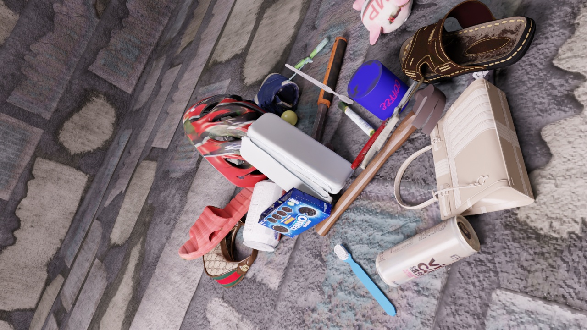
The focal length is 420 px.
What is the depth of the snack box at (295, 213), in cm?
78.7
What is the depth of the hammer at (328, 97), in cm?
95.4
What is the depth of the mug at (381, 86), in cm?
78.3
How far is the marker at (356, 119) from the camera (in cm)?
84.3
